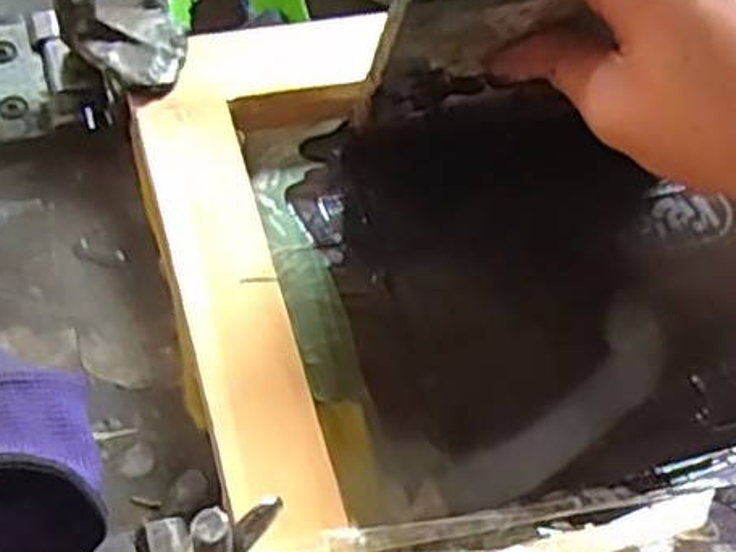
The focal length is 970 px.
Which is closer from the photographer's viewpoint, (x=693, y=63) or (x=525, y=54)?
(x=693, y=63)

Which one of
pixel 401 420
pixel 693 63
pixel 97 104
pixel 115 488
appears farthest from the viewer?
pixel 97 104

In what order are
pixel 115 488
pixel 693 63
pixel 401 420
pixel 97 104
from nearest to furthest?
pixel 693 63, pixel 115 488, pixel 401 420, pixel 97 104

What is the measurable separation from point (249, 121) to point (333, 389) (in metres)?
0.112

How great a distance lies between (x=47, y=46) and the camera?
0.408m

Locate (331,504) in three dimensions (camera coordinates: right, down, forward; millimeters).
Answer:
(-11, 71, 298)

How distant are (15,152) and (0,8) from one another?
8.2cm

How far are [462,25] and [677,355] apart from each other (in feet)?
0.520

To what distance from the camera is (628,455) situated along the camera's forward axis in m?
0.372

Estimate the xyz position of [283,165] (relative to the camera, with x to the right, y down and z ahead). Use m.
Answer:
(-0.035, -0.045, 0.396)

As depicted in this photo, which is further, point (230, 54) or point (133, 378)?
point (230, 54)

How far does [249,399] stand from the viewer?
31.4cm

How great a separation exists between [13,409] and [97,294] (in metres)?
0.069

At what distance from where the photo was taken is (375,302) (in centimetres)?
36.4

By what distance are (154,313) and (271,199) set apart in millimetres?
67

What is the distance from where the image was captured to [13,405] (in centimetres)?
29.7

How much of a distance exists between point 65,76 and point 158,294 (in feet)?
0.354

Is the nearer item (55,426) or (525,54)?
(55,426)

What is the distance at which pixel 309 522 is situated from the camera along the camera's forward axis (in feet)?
0.961

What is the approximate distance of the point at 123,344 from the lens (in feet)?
1.133

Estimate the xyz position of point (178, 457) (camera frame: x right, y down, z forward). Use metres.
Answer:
(-0.065, 0.062, 0.327)

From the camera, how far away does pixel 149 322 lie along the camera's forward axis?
35.0 cm

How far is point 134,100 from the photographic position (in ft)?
1.236
